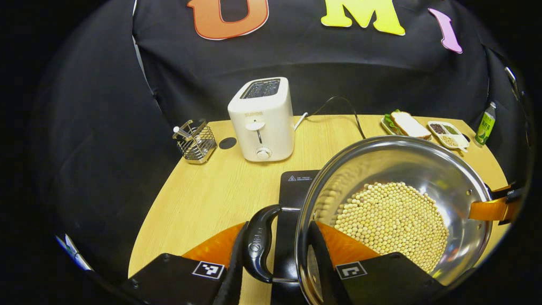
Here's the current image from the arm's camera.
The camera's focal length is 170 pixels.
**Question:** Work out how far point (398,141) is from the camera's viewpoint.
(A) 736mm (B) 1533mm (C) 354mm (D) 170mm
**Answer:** (D)

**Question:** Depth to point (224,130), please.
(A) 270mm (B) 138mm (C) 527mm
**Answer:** (C)

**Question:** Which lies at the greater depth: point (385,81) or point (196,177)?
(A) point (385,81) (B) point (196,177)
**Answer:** (A)

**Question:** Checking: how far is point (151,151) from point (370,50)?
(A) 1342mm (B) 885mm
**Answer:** (B)

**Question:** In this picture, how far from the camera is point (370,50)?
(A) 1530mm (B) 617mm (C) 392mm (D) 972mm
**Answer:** (C)

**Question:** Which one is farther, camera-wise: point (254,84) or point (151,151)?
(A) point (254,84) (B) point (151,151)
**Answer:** (B)

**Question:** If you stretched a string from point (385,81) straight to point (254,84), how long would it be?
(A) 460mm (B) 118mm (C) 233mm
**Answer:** (A)

